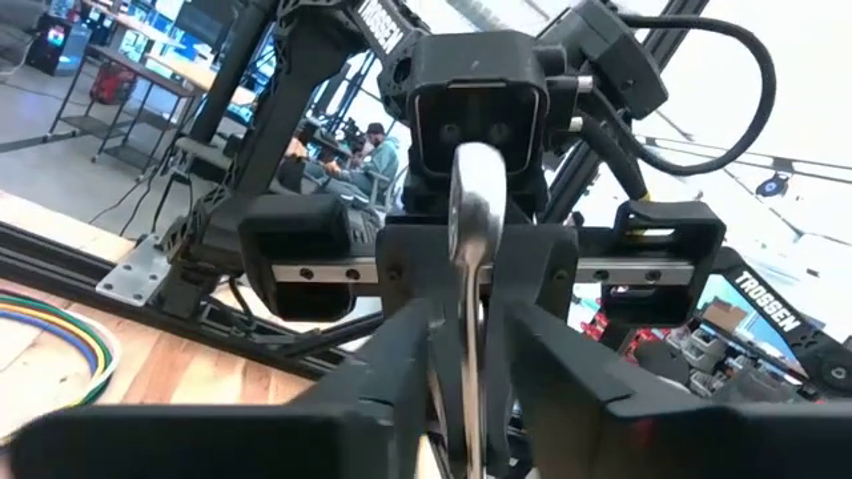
From where the picture was taken, the silver wrench is about 0.102 m away.
Looking through the wrist camera, the vertical separation between the gripper's forward line and the silver wrench is 0.032 m up.
